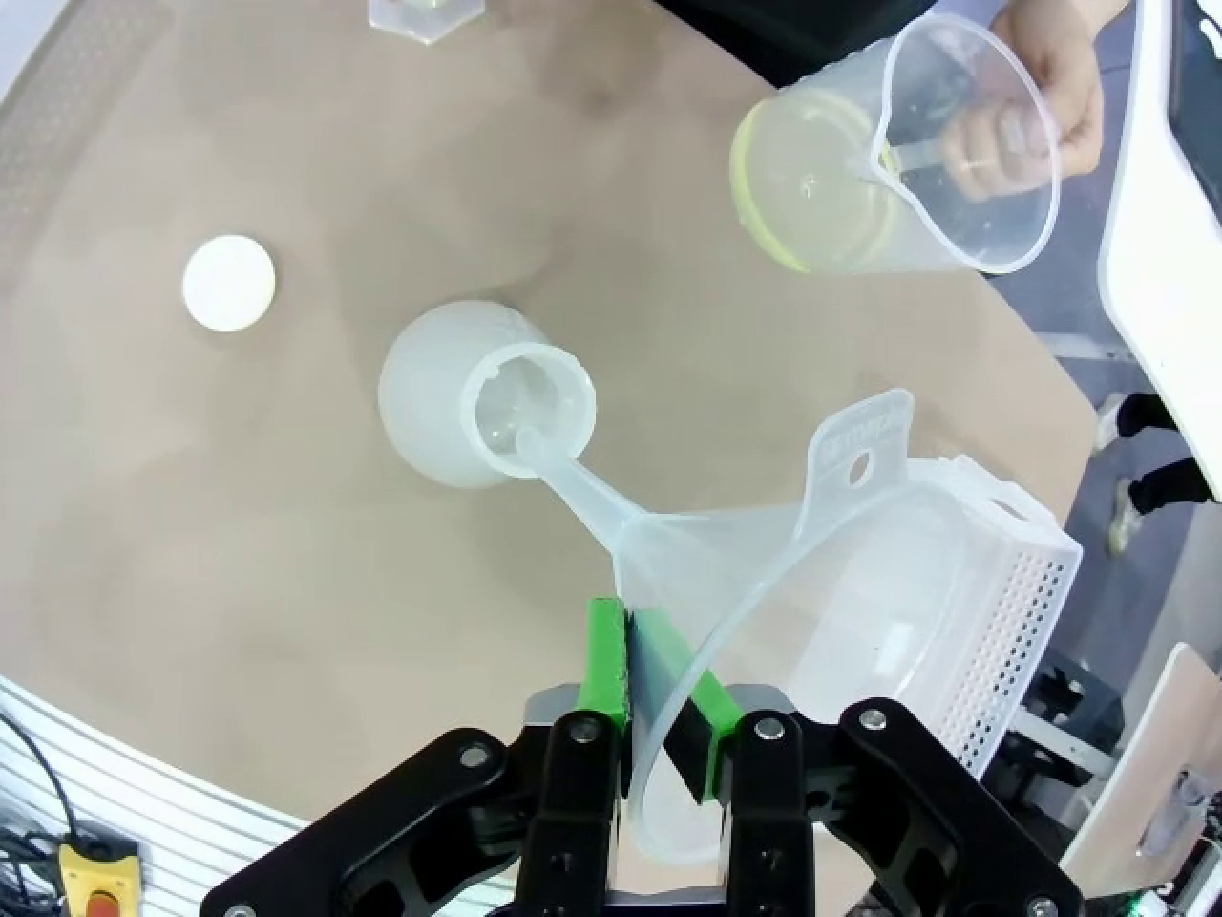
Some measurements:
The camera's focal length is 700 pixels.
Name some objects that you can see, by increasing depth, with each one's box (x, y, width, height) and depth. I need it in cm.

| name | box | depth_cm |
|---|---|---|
| white round cap | [183, 235, 94, 97] | 32.5 |
| white perforated plastic basket | [909, 457, 174, 319] | 55.8 |

